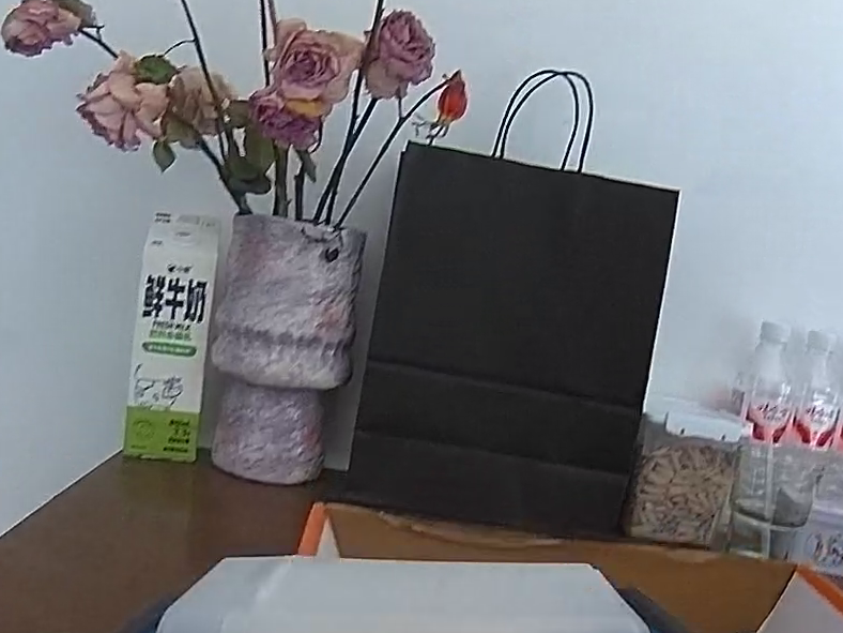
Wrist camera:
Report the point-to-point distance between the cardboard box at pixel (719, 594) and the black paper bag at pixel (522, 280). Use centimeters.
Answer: 32.7 centimeters
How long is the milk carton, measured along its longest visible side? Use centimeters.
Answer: 23.3 centimeters
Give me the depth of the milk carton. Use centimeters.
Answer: 71.3 centimeters
